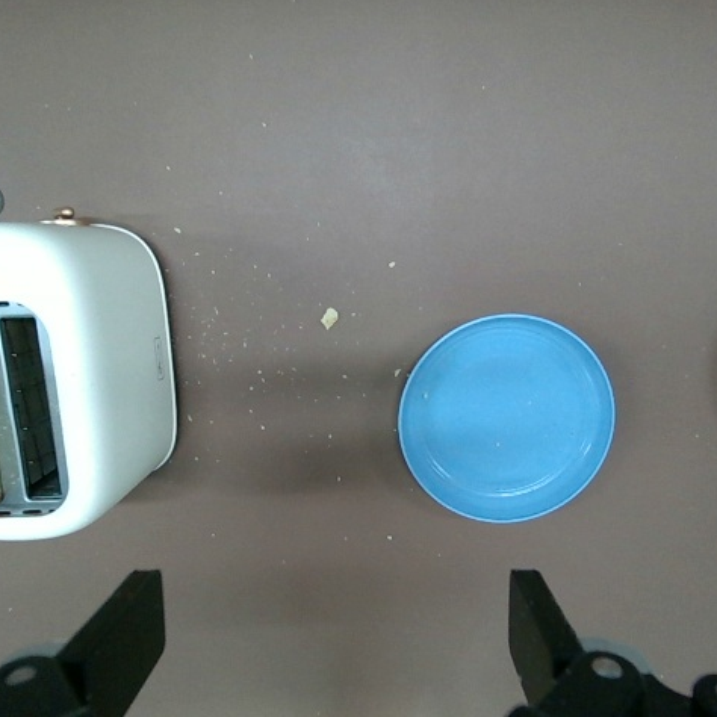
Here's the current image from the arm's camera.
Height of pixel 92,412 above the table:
155mm
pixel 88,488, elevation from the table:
160mm
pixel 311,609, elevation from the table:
0mm
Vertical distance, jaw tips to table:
392mm
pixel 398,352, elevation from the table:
0mm
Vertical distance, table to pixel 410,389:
18mm
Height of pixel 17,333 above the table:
137mm
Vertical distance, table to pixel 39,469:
132mm
